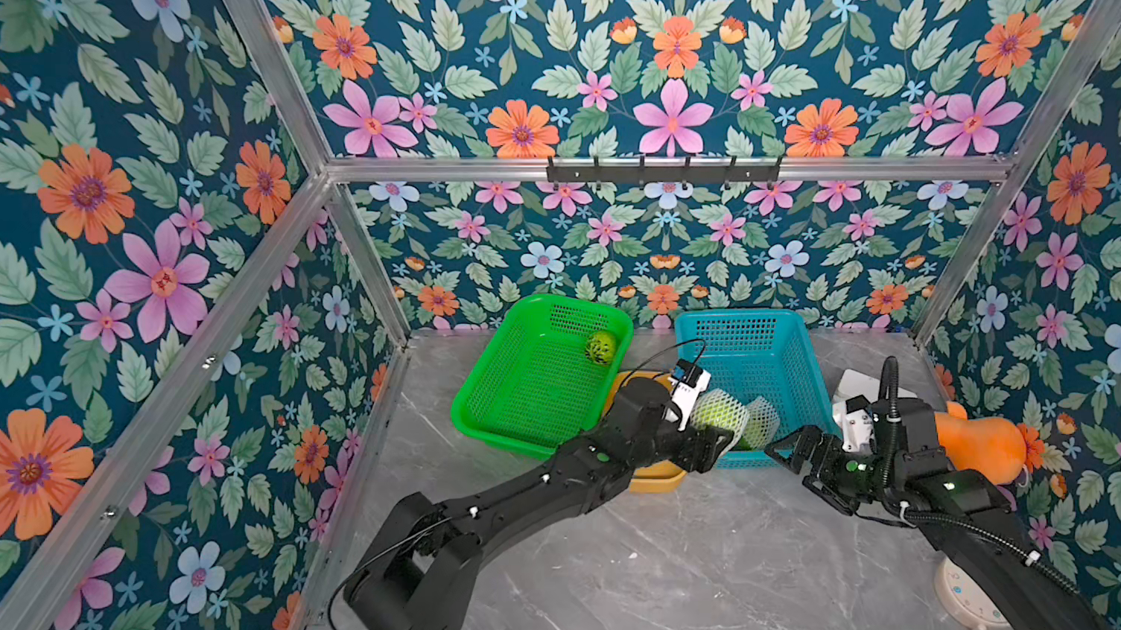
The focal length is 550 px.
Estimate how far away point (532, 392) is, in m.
1.11
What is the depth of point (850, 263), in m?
1.13
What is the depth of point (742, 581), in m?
0.88
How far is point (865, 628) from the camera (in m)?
0.84
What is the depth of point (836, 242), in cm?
109.2
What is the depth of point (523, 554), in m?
0.90
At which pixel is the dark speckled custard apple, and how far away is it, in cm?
(599, 348), 111.1 cm
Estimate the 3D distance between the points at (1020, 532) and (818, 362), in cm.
67.5
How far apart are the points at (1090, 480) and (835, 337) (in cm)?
53.0
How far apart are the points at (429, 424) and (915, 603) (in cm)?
91.5
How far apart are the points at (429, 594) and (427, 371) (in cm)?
80.7
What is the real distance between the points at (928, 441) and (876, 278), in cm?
65.3
